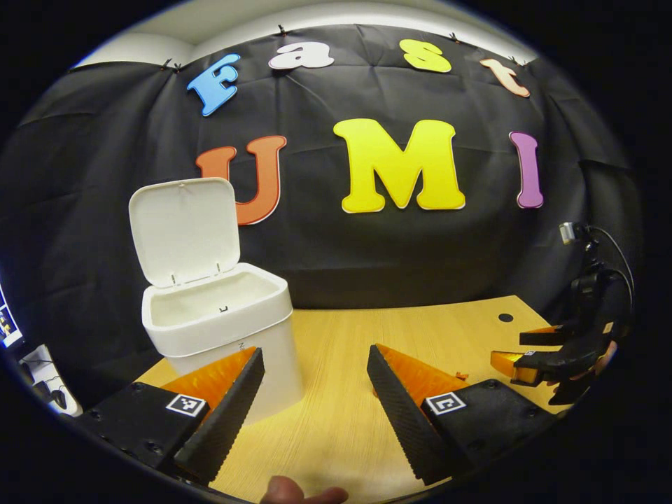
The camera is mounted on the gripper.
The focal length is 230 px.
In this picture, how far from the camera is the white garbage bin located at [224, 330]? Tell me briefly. 22.5 centimetres from the camera.
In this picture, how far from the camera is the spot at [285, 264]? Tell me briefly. 66.4 centimetres from the camera.
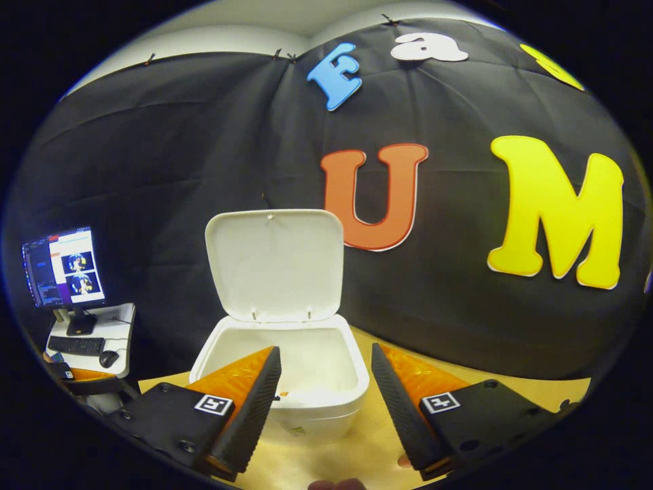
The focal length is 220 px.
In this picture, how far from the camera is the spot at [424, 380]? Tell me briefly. 8.1 centimetres from the camera.
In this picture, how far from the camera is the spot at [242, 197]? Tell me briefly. 77.5 centimetres from the camera.
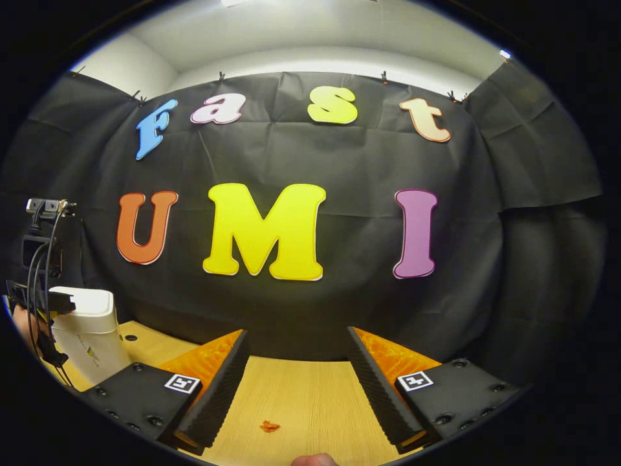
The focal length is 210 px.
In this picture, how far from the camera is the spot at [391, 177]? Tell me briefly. 61.4 centimetres from the camera.
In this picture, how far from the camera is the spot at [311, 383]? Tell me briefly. 46.7 centimetres from the camera.
